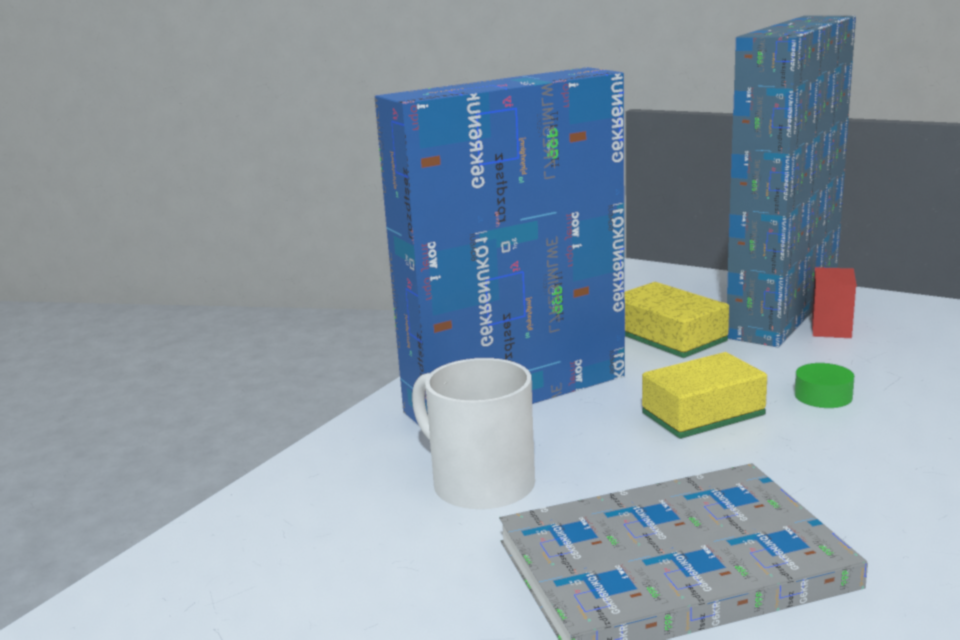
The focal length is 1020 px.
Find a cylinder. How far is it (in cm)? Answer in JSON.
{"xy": [824, 385], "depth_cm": 88.1}
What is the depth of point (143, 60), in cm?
347.2
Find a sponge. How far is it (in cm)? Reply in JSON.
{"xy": [674, 319], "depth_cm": 100.0}
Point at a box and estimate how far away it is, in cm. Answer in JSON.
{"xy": [786, 170], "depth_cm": 95.3}
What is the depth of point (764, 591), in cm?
62.5
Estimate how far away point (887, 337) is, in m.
1.027
